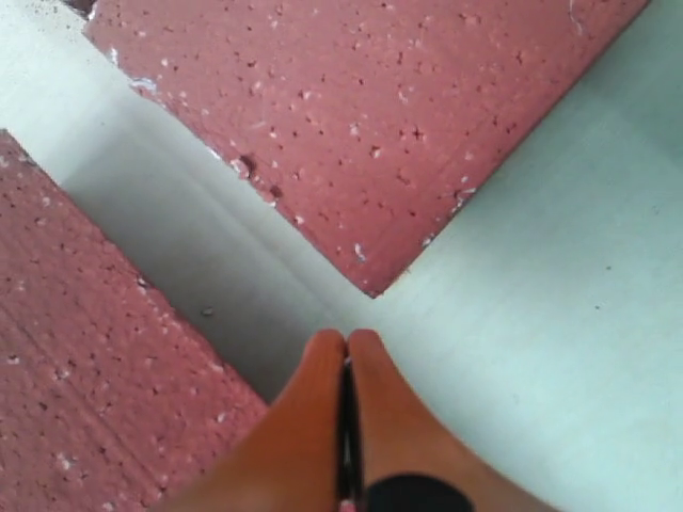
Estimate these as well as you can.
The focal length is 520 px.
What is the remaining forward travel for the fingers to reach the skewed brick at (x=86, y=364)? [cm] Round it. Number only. 1
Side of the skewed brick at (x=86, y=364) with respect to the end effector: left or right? left
